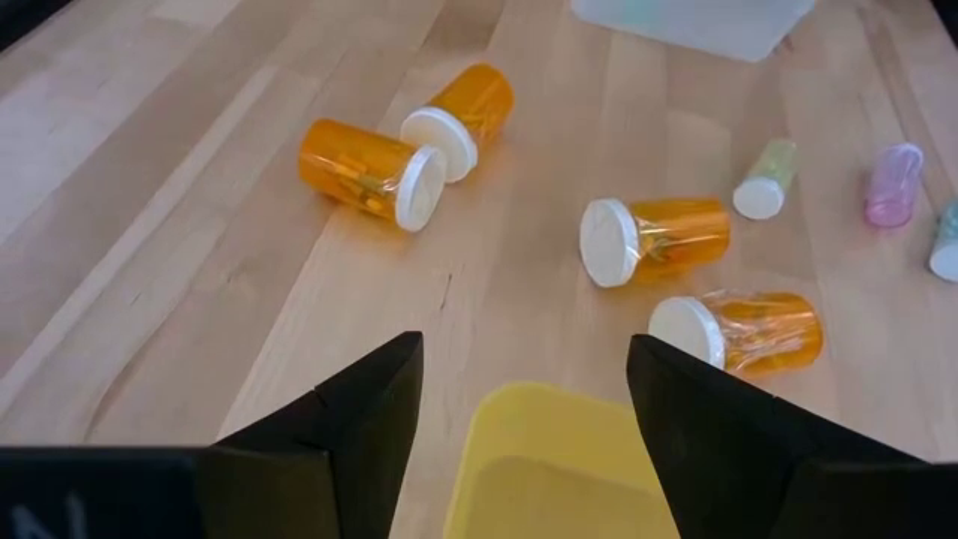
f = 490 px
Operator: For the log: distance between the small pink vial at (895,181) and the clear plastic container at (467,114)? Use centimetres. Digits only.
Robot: 28.3
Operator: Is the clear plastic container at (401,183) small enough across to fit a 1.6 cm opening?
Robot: Nope.
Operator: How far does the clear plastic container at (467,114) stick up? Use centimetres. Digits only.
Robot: 4.6
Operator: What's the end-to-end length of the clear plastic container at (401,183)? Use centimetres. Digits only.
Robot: 7.7
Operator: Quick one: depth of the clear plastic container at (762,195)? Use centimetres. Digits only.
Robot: 29.6
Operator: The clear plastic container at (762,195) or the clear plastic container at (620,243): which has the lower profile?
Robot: clear plastic container at (762,195)
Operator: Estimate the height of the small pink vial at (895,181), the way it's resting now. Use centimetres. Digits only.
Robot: 2.9
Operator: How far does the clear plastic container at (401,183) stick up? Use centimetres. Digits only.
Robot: 4.0
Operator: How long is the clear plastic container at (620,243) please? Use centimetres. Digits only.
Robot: 7.8
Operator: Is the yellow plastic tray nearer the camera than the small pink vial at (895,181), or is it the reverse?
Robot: yellow plastic tray
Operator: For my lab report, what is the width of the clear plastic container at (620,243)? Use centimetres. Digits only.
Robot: 4.0
